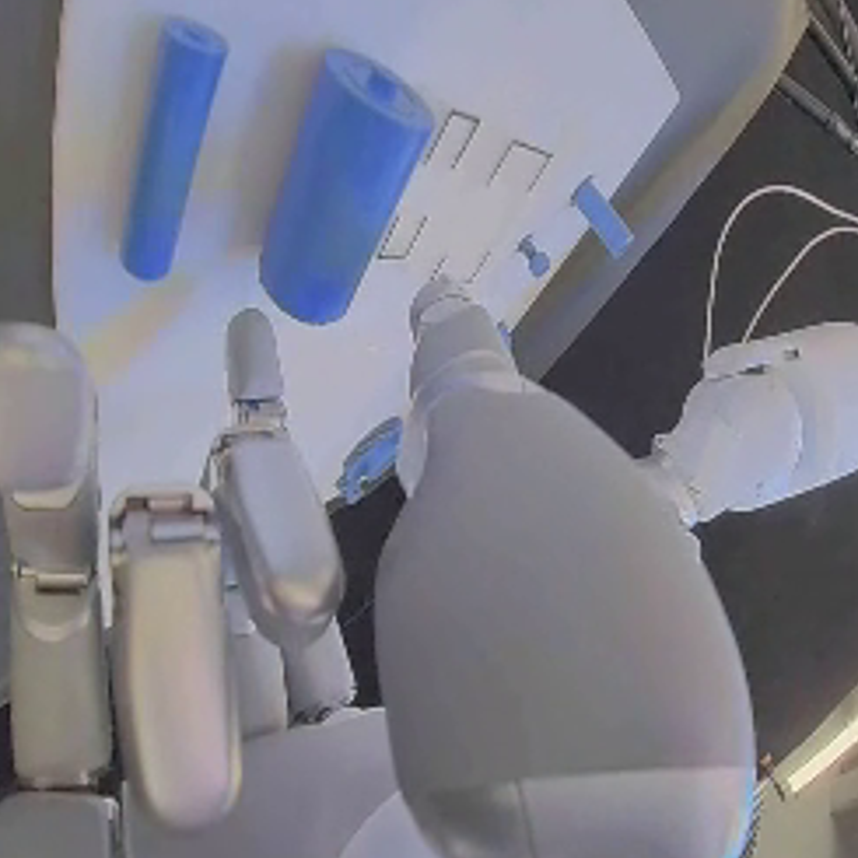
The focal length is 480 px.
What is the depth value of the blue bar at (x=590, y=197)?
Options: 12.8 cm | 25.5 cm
25.5 cm
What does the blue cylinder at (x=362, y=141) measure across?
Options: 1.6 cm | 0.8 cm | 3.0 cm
3.0 cm
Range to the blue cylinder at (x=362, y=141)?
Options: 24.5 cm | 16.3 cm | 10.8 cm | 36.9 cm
10.8 cm
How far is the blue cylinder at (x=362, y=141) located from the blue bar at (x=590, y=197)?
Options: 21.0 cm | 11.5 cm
21.0 cm
